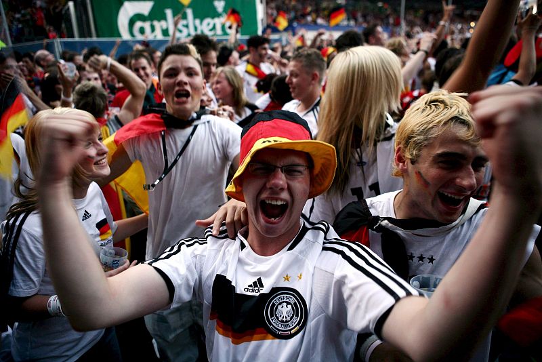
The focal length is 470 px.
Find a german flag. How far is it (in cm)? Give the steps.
Location: (136, 167)
Edges: (112, 212), (139, 117)
Size in pixels = √((139 − 112)² + (212 − 117)²) = 99 px
Physical size ≈ 37.4 cm
Distance = focal length × physical size / size in pixels = 470 × 37.4 / 99 = 177.6 cm
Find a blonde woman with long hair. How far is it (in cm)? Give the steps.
Location: (359, 127)
Edges: (332, 222), (371, 46)
Size in pixels = √((371 − 332)² + (222 − 46)²) = 180 px
Physical size ≈ 58.3 cm
Distance = focal length × physical size / size in pixels = 470 × 58.3 / 180 = 152.2 cm
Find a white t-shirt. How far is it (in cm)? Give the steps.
Location: (433, 239)
Edges: (370, 231), (533, 246)
Size in pixels = √((533 − 370)² + (246 − 231)²) = 164 px
Physical size ≈ 37.9 cm
Distance = focal length × physical size / size in pixels = 470 × 37.9 / 164 = 108.6 cm
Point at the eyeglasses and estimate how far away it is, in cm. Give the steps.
Location: (272, 169)
Edges: (248, 168), (306, 171)
Size in pixels = √((306 − 248)² + (171 − 168)²) = 58 px
Physical size ≈ 12.7 cm
Distance = focal length × physical size / size in pixels = 470 × 12.7 / 58 = 102.9 cm
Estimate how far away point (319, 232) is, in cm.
104.9
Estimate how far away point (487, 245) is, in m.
0.682
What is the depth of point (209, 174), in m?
1.668
